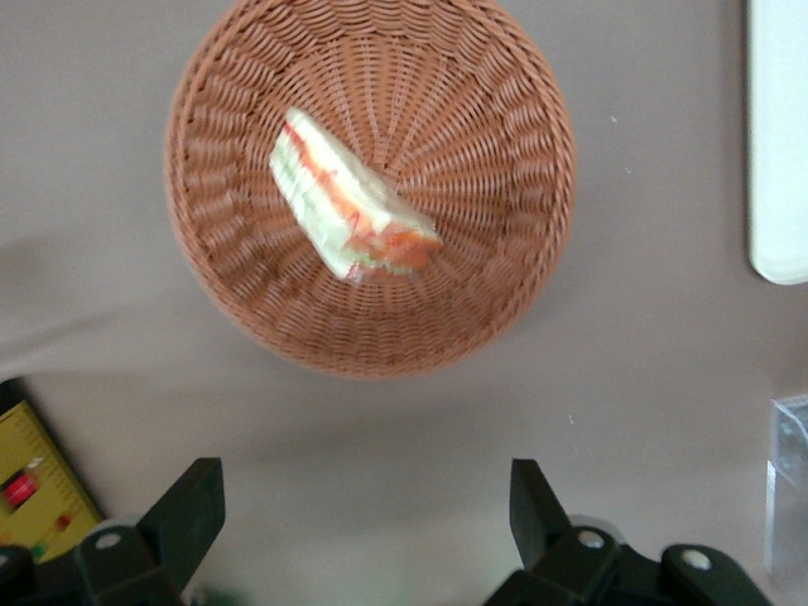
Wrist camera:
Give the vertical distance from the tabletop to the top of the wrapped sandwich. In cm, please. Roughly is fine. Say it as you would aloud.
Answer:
Thirteen centimetres
